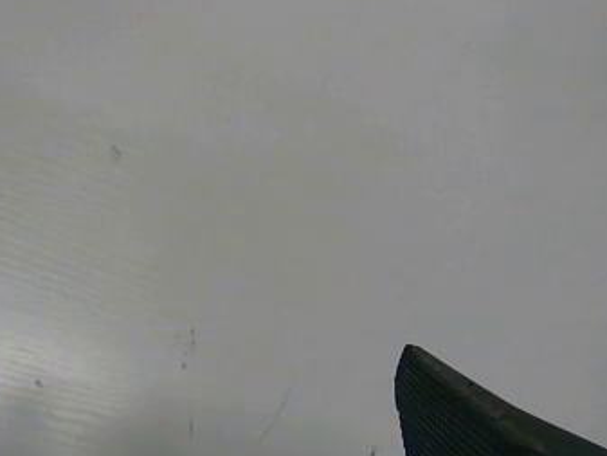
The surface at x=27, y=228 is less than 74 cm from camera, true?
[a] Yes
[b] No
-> a
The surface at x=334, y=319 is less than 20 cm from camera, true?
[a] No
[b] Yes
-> a
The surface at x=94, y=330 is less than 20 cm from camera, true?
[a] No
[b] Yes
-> a
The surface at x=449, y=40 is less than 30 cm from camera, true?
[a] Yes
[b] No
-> b
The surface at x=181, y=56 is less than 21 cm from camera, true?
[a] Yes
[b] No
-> b
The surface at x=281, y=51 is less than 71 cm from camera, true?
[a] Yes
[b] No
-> a
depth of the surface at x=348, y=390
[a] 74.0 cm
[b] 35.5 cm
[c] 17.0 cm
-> b
